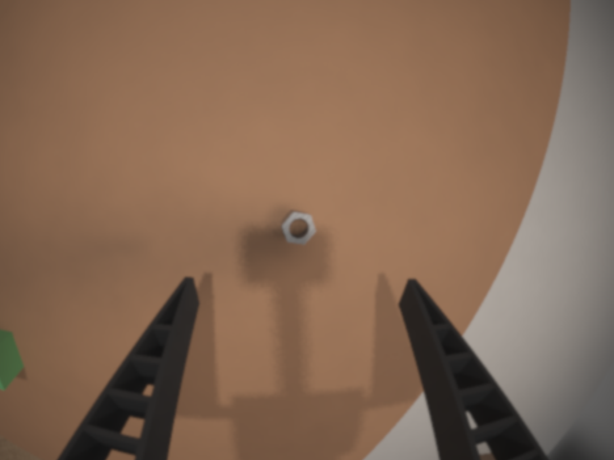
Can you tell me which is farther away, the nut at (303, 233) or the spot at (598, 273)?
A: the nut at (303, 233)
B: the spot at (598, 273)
B

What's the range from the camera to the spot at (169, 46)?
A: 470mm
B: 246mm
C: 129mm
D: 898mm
C

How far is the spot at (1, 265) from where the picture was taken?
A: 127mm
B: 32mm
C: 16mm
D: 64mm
A

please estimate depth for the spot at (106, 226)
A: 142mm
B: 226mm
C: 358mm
A

